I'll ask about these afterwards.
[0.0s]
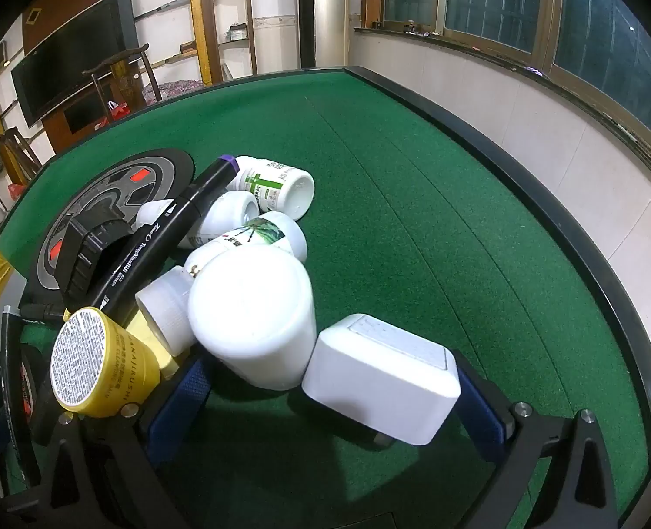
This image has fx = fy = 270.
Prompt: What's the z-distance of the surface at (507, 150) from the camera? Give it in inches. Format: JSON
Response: {"result_in": 31.1}

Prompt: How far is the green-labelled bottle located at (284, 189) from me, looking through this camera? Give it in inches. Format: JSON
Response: {"result_in": 6.0}

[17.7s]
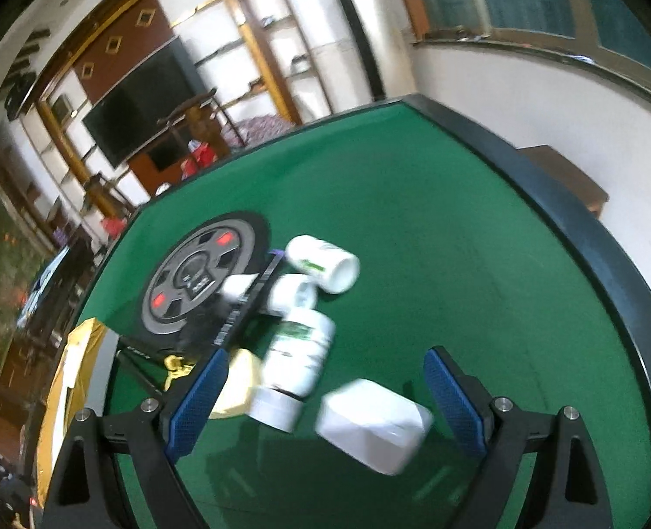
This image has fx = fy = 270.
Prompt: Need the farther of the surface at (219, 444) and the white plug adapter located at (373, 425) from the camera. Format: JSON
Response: {"result": "surface at (219, 444)"}

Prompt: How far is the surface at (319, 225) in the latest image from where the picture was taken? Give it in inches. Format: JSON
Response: {"result_in": 11.4}

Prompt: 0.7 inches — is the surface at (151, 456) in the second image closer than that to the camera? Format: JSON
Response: {"result": false}

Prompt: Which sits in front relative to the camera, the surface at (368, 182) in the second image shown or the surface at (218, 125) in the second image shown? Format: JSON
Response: {"result": "surface at (368, 182) in the second image shown"}

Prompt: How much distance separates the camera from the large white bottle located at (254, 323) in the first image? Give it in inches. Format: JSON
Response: {"result_in": 2.7}

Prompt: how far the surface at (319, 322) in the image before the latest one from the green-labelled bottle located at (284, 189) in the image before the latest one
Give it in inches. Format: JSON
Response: {"result_in": 3.1}

